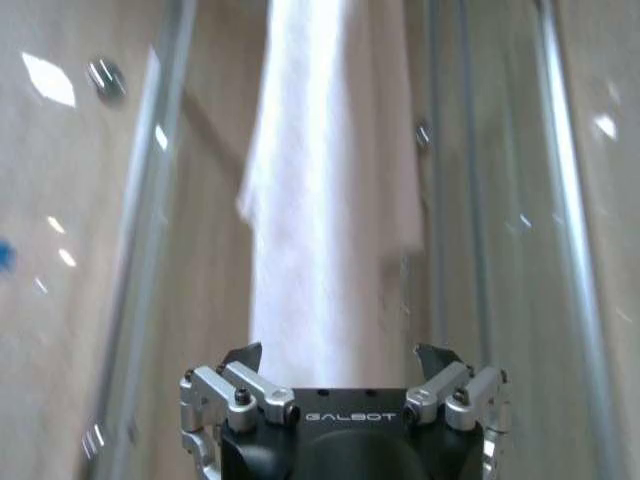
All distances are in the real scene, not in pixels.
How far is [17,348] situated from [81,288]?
135 millimetres

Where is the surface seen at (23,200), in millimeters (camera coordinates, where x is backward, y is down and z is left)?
(-718, -76, 665)

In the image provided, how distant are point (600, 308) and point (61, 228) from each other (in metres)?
1.154

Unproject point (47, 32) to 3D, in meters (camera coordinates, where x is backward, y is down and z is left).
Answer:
(-0.777, -0.384, 0.660)

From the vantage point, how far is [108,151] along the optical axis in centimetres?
77.6

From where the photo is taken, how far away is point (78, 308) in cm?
71.8

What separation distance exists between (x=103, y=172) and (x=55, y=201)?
0.358ft

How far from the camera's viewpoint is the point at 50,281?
709mm

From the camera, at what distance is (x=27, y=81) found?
0.747 metres

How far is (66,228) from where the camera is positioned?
0.740 m

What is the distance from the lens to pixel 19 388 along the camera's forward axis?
64.7 cm

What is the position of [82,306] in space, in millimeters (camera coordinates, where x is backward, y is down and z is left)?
(-720, 102, 536)

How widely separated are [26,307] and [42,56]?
1.455 feet

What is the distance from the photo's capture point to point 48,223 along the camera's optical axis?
2.398ft

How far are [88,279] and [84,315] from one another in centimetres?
6.1

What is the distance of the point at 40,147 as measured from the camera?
2.449 ft

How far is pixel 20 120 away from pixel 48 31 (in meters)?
0.180

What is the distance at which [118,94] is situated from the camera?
781 millimetres
